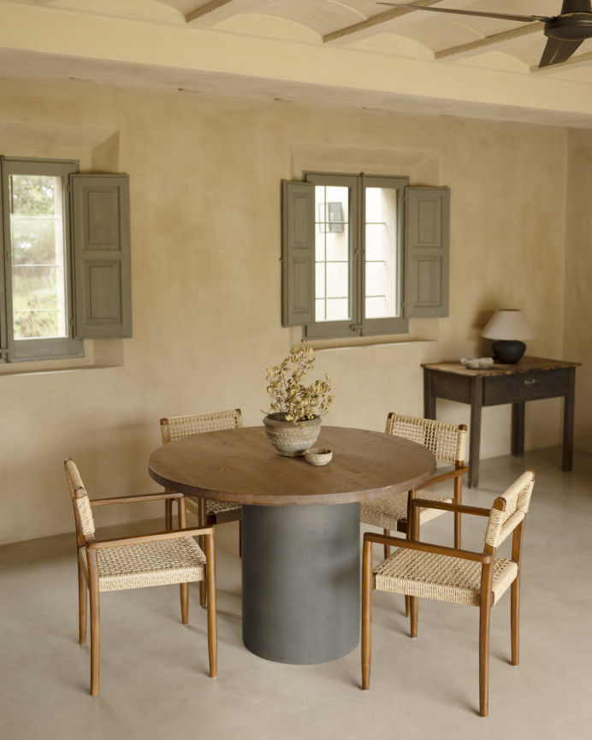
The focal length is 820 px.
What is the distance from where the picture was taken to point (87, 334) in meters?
5.26

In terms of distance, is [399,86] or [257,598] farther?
[399,86]

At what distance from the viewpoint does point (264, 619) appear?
11.6 ft

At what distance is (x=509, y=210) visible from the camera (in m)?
6.94

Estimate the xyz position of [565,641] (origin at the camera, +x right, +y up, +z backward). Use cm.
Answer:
(123, -124, -375)

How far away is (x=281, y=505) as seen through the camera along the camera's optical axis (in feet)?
10.3

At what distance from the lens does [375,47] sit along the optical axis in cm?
509

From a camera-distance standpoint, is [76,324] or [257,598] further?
[76,324]

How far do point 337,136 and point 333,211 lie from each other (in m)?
0.56

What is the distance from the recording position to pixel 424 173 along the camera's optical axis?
6582 millimetres

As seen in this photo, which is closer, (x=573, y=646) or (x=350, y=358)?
(x=573, y=646)

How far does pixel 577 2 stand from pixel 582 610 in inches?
110

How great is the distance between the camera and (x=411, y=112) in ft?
20.2

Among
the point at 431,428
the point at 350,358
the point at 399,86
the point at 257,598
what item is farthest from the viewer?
the point at 350,358

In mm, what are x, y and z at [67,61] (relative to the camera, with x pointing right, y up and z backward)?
(-1209, 1631, -4332)

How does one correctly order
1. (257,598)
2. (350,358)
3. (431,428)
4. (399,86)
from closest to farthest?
(257,598)
(431,428)
(399,86)
(350,358)

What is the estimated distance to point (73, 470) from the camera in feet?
11.1

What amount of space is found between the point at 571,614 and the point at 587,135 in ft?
14.7

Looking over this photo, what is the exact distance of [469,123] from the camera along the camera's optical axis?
662 cm

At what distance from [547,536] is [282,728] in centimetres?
261

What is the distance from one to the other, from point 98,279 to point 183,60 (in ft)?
4.92

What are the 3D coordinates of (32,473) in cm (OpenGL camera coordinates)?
(-164, -65, -512)

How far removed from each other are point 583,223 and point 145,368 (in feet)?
13.3
